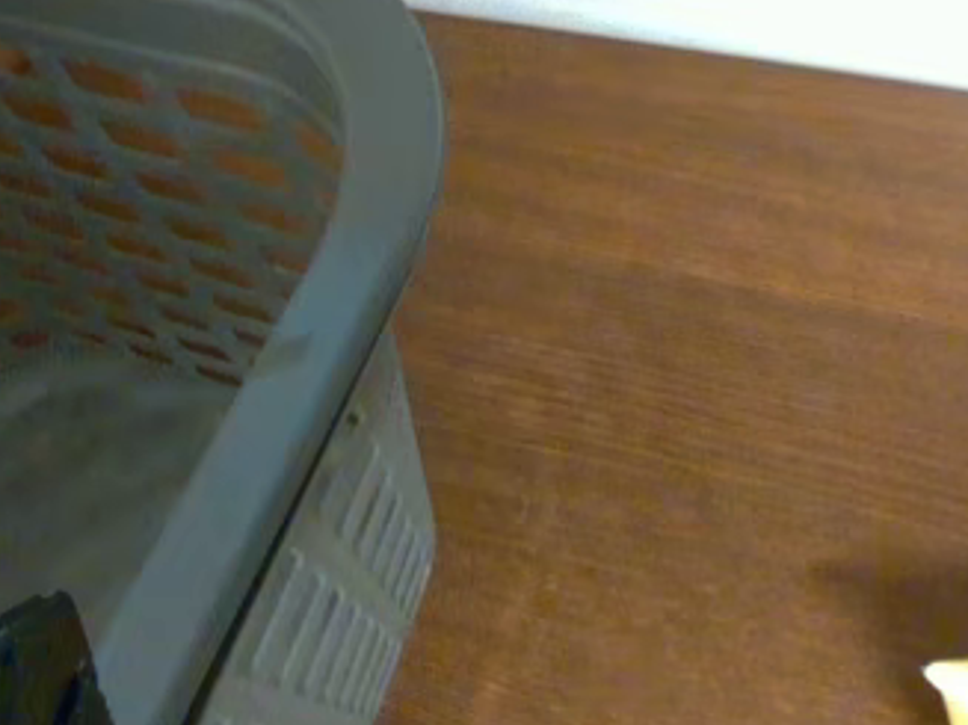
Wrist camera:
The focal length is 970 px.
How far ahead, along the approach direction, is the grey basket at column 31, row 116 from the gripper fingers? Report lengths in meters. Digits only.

0.226

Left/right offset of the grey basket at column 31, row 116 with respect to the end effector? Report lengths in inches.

left: 6.7

